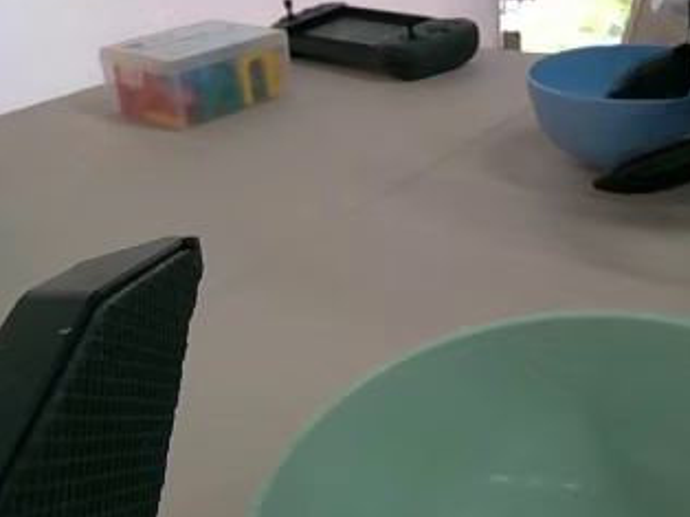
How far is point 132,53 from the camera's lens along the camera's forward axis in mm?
694

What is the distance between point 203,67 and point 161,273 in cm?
60.7

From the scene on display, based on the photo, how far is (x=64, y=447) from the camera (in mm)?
68

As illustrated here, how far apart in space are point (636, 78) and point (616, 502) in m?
0.309

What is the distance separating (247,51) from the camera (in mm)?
696

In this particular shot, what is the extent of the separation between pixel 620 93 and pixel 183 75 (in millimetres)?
337

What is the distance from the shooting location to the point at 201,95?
0.678 m

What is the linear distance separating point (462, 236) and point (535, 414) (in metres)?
0.209

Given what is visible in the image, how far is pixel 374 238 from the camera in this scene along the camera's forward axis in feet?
1.505

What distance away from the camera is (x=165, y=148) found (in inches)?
24.95

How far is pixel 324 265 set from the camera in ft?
1.441

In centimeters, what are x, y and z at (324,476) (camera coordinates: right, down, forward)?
(-0.5, 5.4, 22.1)

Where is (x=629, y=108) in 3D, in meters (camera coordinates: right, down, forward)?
(0.147, -0.077, 0.434)

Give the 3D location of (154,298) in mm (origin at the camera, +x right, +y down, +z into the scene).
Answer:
(-19, 4, 90)

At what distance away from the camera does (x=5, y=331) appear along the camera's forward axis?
76mm

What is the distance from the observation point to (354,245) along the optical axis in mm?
456

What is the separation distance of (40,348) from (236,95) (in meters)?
0.647
